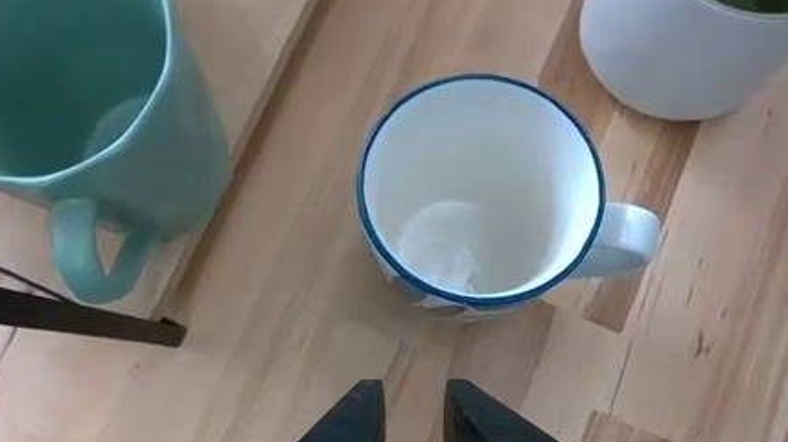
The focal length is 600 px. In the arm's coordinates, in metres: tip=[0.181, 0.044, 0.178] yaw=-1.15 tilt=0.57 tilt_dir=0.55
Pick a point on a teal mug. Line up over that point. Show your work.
Teal mug: at (59, 111)
Where the gripper would land: (416, 423)
Error right in the picture: about -0.146 m
Error up in the picture: about 0.126 m
Picture right, in the arm's axes = (cos(yaw), sin(yaw)) = (cos(-1.15), sin(-1.15)) = (0.408, -0.913)
Picture up, in the arm's axes = (-sin(yaw), cos(yaw)) = (0.913, 0.408)
Move = error right * picture right + error up * picture up = -0.146 * (0.408, -0.913) + 0.126 * (0.913, 0.408) = (0.055, 0.185) m
Goal = tip + move = (0.181, 0.044) + (0.055, 0.185) = (0.236, 0.229) m
Distance to move = sqrt(0.055^2 + 0.185^2) = 0.193 m
Lined up before moving (within 0.02 m)? 0.193 >= 0.02, so no
